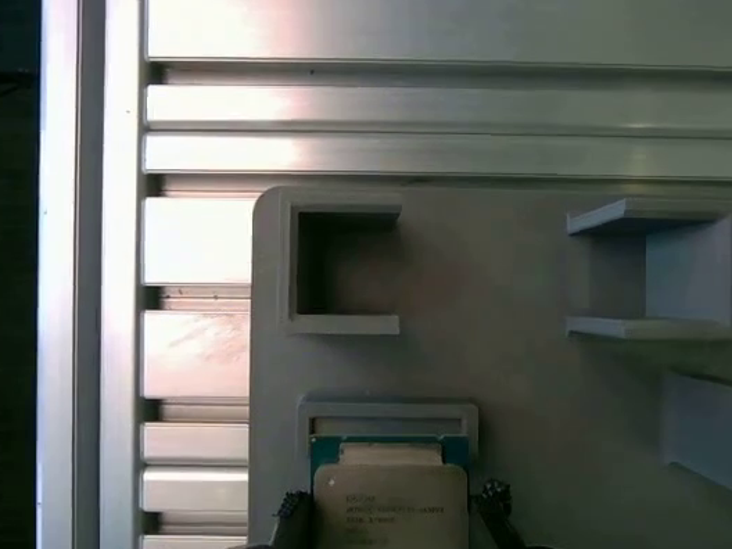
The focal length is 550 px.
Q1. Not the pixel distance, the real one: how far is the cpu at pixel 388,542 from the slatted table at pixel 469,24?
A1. 0.173m

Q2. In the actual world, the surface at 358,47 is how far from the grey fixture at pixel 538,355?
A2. 0.125m

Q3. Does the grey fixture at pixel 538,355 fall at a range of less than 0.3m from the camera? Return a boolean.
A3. True

